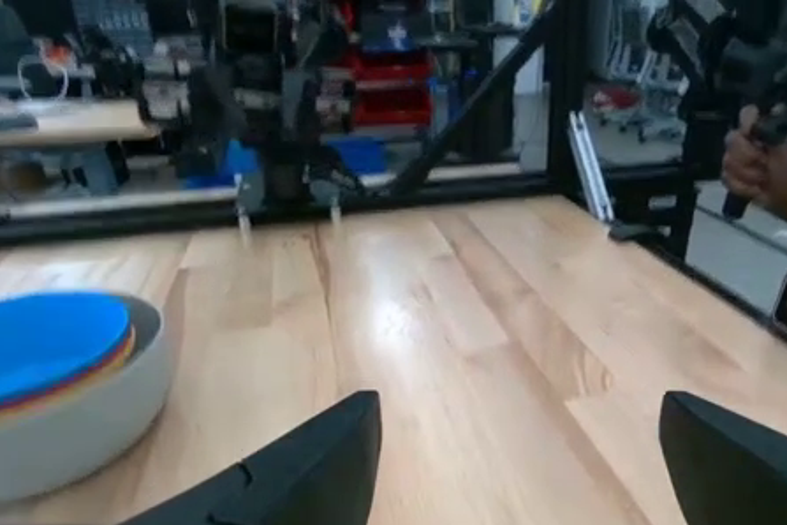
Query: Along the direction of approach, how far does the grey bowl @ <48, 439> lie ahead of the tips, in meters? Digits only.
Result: 0.15
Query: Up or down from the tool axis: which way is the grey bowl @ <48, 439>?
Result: down
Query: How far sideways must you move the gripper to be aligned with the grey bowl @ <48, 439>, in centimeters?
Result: left 23
